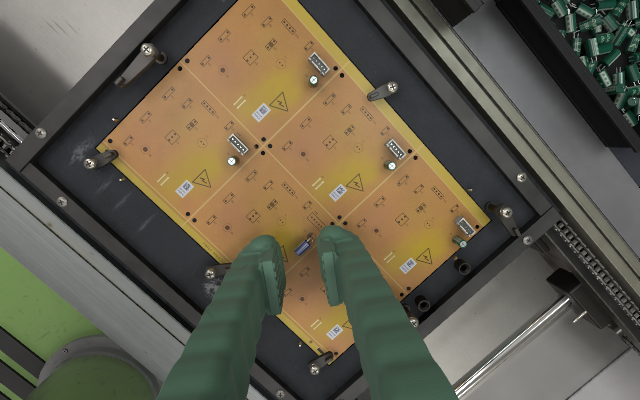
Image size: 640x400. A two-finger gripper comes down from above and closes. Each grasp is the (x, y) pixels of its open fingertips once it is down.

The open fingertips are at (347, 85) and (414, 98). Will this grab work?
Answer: Yes

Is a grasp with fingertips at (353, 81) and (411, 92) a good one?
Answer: Yes

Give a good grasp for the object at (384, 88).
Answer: [[373, 71], [389, 113]]

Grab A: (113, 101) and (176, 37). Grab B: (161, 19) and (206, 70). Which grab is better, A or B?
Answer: A

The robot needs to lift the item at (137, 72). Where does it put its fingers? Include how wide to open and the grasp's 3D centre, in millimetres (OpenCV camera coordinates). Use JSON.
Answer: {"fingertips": [[127, 50], [163, 89]], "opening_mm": 32, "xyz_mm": [-114, -85, 230]}

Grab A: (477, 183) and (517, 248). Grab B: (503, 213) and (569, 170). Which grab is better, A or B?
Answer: A

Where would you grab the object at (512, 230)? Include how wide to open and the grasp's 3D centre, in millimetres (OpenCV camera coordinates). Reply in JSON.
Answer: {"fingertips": [[480, 228], [515, 203]], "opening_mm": 31, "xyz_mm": [131, 12, 258]}

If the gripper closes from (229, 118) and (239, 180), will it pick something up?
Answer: Yes

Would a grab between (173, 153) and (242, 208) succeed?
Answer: No

